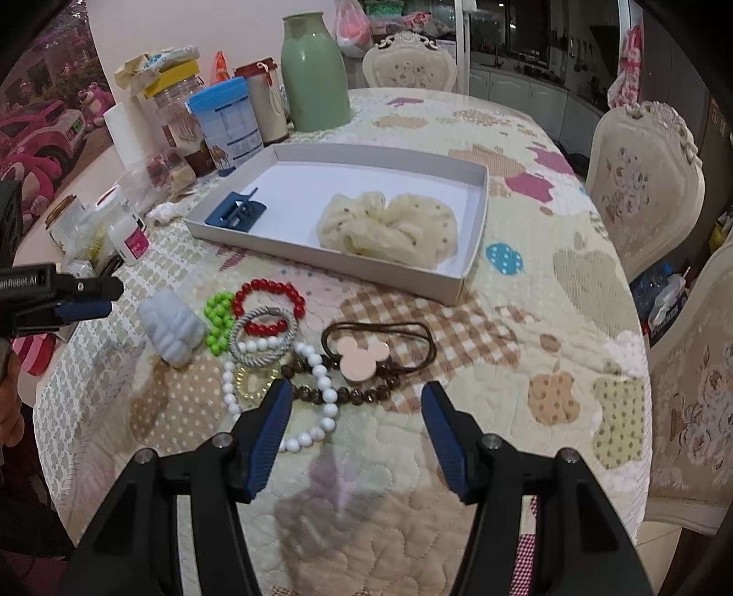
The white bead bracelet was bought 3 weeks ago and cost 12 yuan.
Prompt: Give the depth of point column 215, row 118 relative to the camera. Give it in metres. Use a full sentence.
Response: Point column 215, row 118 lies at roughly 0.329 metres from the camera.

Prompt: distance from camera to the white tray at column 321, row 264? Give it in metres. Use a full sentence.
Response: The distance from the camera to the white tray at column 321, row 264 is 0.247 metres.

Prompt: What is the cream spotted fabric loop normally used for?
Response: Tying up hair

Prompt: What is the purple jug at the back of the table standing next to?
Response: The jug at the back is green, not purple, and it stands next to a container with a red-brown lid.

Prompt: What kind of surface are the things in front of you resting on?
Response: They are on a table covered with a quilted, patterned cloth.

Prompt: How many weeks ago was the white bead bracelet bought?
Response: 3 weeks ago

Prompt: Camera-wise, the blue-lidded tin at column 227, row 124 or the fluffy pale blue scrunchie at column 172, row 328, which is closer? Use a full sentence.
Response: Between the blue-lidded tin at column 227, row 124 and the fluffy pale blue scrunchie at column 172, row 328, the one closer to the camera is the fluffy pale blue scrunchie.

